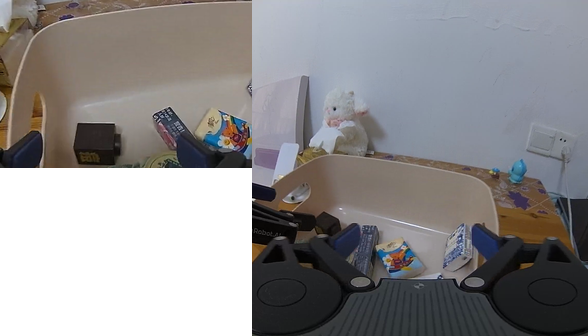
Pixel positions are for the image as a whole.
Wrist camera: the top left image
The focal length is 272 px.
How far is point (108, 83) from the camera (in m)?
0.320
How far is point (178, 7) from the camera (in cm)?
27.4
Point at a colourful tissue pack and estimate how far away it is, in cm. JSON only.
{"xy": [228, 130], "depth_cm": 25.5}
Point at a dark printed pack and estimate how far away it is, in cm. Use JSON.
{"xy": [168, 127], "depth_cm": 27.1}
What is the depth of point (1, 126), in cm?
32.1
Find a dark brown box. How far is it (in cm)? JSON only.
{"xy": [96, 143], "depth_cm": 25.4}
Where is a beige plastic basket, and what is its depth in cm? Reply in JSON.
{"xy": [146, 38], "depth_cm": 29.0}
